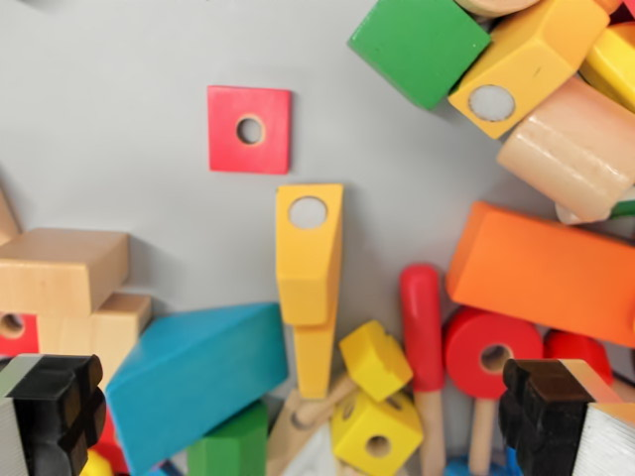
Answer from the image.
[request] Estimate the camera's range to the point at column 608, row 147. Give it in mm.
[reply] Around 182 mm.
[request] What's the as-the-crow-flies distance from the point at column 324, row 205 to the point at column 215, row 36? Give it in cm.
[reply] 8.6 cm or so.
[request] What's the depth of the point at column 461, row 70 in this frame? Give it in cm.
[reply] Looks like 18.7 cm.
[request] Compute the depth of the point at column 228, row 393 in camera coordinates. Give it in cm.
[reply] Close to 23.0 cm.
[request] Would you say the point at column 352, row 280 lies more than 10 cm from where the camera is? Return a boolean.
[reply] true
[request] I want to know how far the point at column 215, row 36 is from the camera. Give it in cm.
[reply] That's 21.4 cm.
